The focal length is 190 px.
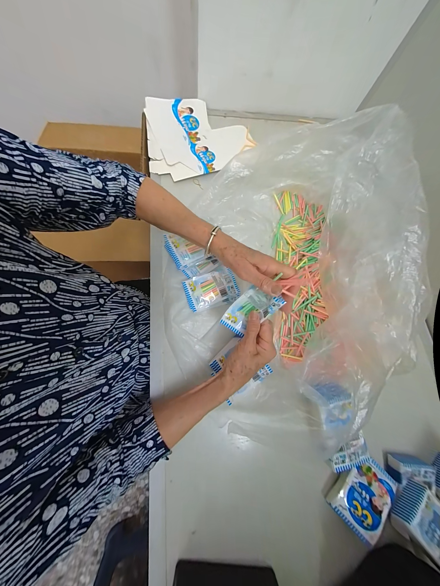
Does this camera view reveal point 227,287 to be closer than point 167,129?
Yes

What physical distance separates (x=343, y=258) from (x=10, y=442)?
470 millimetres

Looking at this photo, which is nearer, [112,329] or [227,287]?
[112,329]

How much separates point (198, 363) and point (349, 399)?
10.84 inches

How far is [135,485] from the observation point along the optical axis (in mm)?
805

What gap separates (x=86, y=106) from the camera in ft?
2.29

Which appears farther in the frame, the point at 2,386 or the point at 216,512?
the point at 216,512

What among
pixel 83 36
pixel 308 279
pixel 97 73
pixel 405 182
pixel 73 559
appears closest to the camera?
pixel 405 182

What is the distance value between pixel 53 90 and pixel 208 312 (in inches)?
37.92

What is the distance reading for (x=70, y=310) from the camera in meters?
0.23

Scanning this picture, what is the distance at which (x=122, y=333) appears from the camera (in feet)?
1.00

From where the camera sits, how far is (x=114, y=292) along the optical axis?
0.31 metres

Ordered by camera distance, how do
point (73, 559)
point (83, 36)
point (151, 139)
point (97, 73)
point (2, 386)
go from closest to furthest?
1. point (2, 386)
2. point (151, 139)
3. point (83, 36)
4. point (97, 73)
5. point (73, 559)

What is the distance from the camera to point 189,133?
0.52 metres

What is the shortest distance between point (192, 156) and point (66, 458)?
60.9cm

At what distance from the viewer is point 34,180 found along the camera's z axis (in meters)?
0.19

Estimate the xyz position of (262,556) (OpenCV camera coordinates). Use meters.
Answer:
(0.067, 0.417, 0.299)

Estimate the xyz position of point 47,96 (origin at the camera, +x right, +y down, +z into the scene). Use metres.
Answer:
(-0.606, -0.693, 0.663)

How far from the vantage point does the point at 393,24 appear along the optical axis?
466 mm

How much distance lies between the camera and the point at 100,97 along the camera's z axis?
0.68m

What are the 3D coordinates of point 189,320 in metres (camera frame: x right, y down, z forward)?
(-0.063, 0.057, 0.384)

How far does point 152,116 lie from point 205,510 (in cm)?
87.4

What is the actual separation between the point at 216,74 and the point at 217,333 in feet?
2.36
